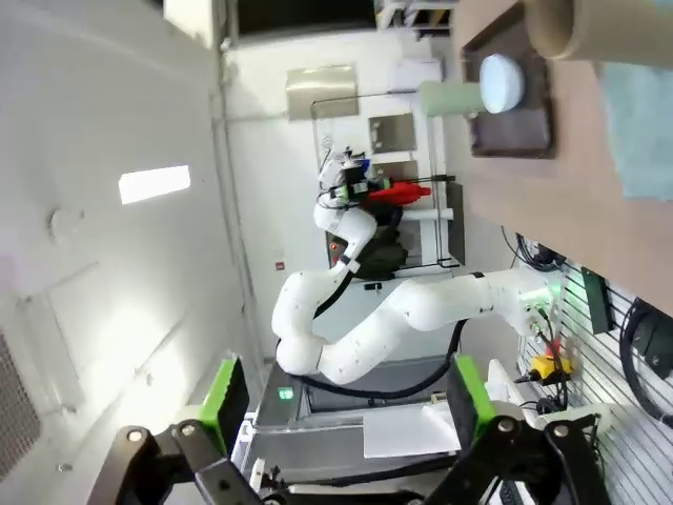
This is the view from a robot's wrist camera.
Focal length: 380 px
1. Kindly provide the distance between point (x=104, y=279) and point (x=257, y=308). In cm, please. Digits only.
294.5
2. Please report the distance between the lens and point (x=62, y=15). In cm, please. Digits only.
129.9
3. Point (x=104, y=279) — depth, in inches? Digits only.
71.7
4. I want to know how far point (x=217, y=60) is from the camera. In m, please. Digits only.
3.912
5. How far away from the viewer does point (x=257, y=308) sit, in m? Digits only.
4.714
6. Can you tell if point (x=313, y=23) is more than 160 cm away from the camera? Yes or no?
yes
